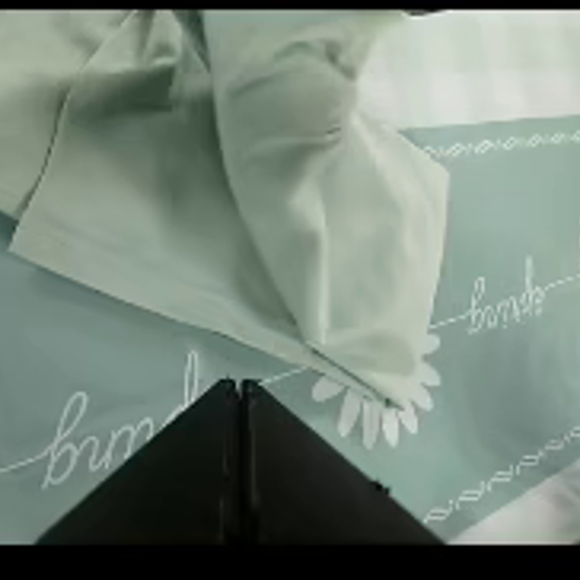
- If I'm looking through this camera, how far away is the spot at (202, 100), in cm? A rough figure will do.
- 41 cm
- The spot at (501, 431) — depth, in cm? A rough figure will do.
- 54 cm
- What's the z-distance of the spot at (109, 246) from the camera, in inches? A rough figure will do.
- 14 in
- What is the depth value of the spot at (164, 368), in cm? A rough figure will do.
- 37 cm
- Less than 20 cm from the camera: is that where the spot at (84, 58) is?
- Nope
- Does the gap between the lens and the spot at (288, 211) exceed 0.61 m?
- Nope
